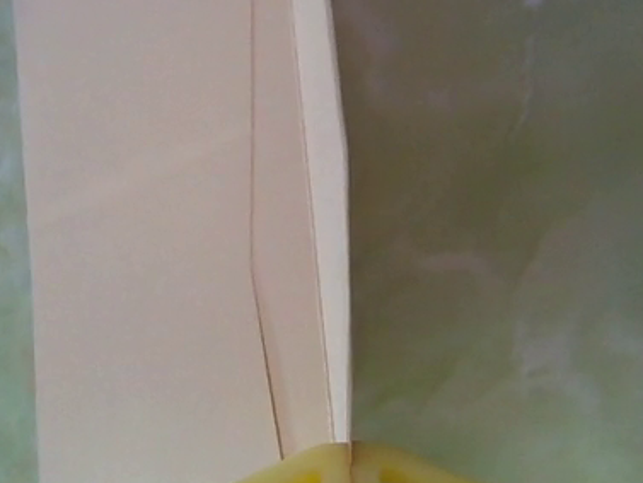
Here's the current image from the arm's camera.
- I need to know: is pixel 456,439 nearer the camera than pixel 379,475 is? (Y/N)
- N
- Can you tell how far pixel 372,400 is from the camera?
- 144 millimetres
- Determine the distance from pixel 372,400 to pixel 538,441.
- 36 millimetres
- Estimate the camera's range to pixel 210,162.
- 166 millimetres
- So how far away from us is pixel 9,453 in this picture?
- 220 millimetres
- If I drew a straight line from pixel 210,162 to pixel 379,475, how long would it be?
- 103 millimetres
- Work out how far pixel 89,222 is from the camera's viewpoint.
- 193 millimetres
